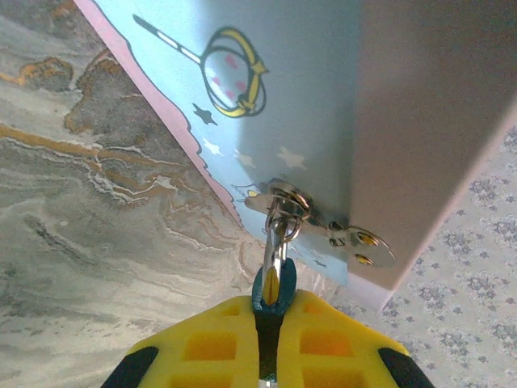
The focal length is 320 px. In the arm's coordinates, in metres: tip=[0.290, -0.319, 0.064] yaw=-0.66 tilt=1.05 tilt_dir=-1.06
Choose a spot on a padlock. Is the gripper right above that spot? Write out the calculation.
Padlock: pixel (271, 289)
Where the gripper would land: (153, 244)
Error right in the image ≈ -0.001 m
Error up in the image ≈ 0.018 m (as if seen from straight overhead; perspective puts the point's pixel below the landing spot)
Image right, in the arm's axes = (cos(yaw), sin(yaw)) = (cos(-0.66), sin(-0.66)) = (0.790, -0.613)
Image up, in the arm's axes = (-sin(yaw), cos(yaw)) = (0.613, 0.790)
Move = error right × image right + error up × image up = -0.001 × (0.790, -0.613) + 0.018 × (0.613, 0.790) = (0.010, 0.015) m
Goal = tip + move = (0.290, -0.319) + (0.010, 0.015) = (0.300, -0.304) m
Distance to move = √(0.010² + 0.015²) = 0.018 m
Lined up (within 0.02 m)? 0.018 < 0.02, so yes
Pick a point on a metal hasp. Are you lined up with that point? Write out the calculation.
Metal hasp: pixel (355, 240)
Where the gripper would land: (153, 244)
Error right in the image ≈ 0.026 m
Error up in the image ≈ 0.016 m
Image right, in the arm's axes = (cos(yaw), sin(yaw)) = (cos(-0.66), sin(-0.66)) = (0.790, -0.613)
Image up, in the arm's axes = (-sin(yaw), cos(yaw)) = (0.613, 0.790)
Move = error right × image right + error up × image up = 0.026 × (0.790, -0.613) + 0.016 × (0.613, 0.790) = (0.030, -0.003) m
Goal = tip + move = (0.290, -0.319) + (0.030, -0.003) = (0.320, -0.322) m
Distance to move = √(0.030² + (-0.003)²) = 0.030 m
Lined up (within 0.02 m)? 0.030 ≥ 0.02, so no
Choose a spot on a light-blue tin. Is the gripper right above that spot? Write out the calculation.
Light-blue tin: pixel (275, 89)
Where the gripper would land: (153, 244)
Error right in the image ≈ 0.011 m
Error up in the image ≈ 0.064 m
Image right, in the arm's axes = (cos(yaw), sin(yaw)) = (cos(-0.66), sin(-0.66)) = (0.790, -0.613)
Image up, in the arm's axes = (-sin(yaw), cos(yaw)) = (0.613, 0.790)
Move = error right × image right + error up × image up = 0.011 × (0.790, -0.613) + 0.064 × (0.613, 0.790) = (0.048, 0.044) m
Goal = tip + move = (0.290, -0.319) + (0.048, 0.044) = (0.338, -0.275) m
Distance to move = √(0.048² + 0.044²) = 0.065 m
Lined up (within 0.02 m)? 0.065 ≥ 0.02, so no
